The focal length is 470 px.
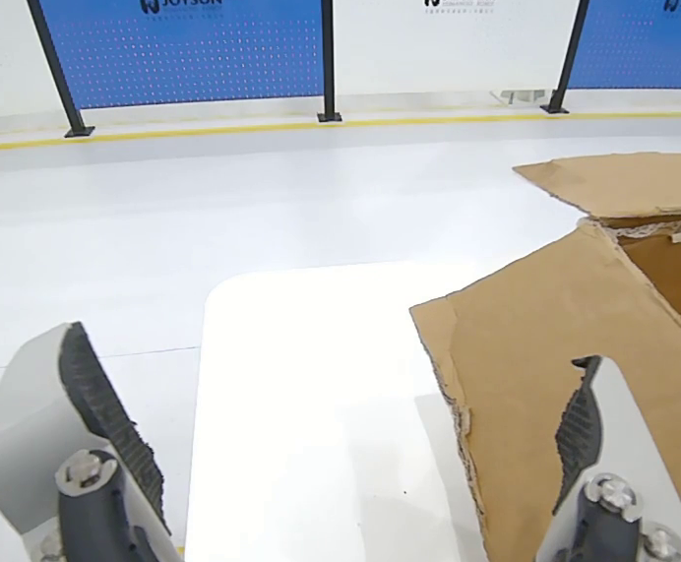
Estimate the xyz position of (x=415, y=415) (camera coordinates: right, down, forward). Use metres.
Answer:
(0.060, 0.106, 0.363)

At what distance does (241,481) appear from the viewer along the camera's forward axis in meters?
0.312

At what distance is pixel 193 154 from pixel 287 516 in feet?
8.015

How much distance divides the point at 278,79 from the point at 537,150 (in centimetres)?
147.2

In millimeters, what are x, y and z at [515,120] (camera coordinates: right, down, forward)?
(1045, -956, 2908)

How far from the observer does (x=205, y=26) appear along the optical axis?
2.565 metres

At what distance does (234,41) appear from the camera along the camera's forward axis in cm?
262.2

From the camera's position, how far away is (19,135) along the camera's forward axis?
2678mm

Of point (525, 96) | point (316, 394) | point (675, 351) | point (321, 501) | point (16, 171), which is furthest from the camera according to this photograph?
point (525, 96)

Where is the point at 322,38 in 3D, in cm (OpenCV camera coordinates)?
(-9.8, -130.0, 268.3)

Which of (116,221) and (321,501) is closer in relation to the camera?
(321,501)

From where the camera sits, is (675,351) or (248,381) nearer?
(675,351)

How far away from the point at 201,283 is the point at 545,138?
2096 mm

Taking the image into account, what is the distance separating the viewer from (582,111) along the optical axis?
3063 millimetres

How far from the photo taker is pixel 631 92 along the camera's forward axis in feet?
10.378

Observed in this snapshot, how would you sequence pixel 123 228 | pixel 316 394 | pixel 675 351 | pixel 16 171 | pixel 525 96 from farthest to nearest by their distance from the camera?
1. pixel 525 96
2. pixel 16 171
3. pixel 123 228
4. pixel 316 394
5. pixel 675 351

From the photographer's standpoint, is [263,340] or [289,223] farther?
[289,223]

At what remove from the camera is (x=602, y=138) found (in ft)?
8.944

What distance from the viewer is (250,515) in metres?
0.293

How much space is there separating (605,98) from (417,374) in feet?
11.467

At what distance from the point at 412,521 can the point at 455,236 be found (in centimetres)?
167.9

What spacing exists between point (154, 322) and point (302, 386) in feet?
4.089

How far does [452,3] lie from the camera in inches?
106.01
